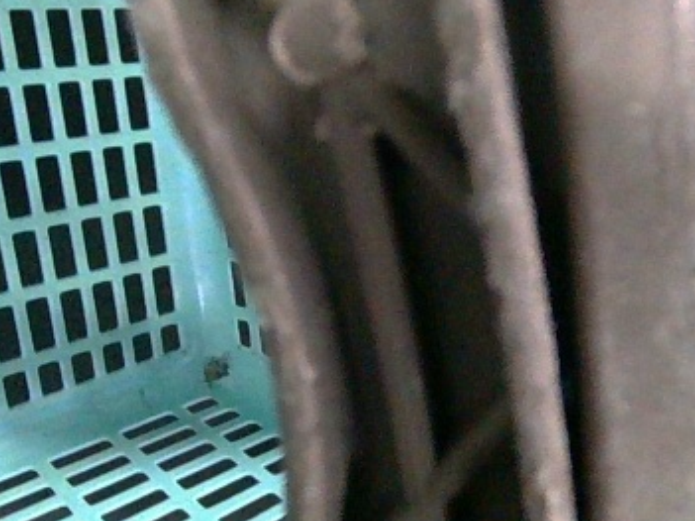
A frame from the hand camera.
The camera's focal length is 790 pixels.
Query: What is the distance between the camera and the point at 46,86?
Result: 29.8 cm.
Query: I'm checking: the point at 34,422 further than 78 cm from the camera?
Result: No.
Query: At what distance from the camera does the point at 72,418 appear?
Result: 32.6 cm.
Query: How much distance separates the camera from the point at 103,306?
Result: 32.7 cm.
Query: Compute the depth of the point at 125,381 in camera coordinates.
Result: 33.7 cm.
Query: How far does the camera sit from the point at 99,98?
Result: 31.2 cm.
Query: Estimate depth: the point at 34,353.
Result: 31.2 cm.
